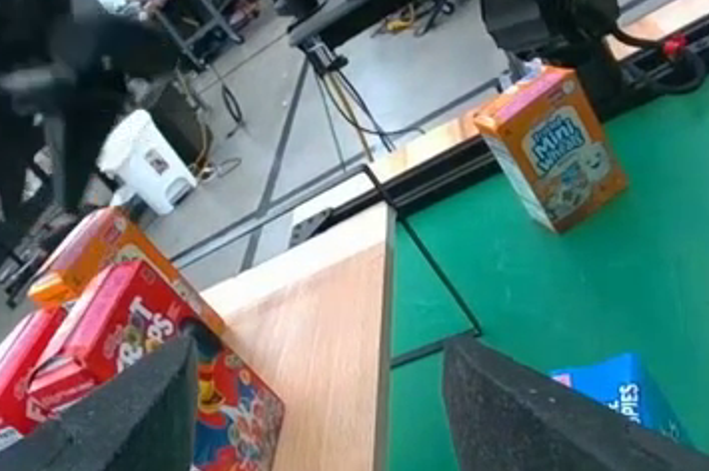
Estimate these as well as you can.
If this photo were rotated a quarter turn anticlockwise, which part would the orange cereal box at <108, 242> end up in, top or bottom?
bottom

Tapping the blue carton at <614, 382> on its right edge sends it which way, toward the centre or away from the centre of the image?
toward the centre

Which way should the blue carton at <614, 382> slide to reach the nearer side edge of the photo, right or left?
right

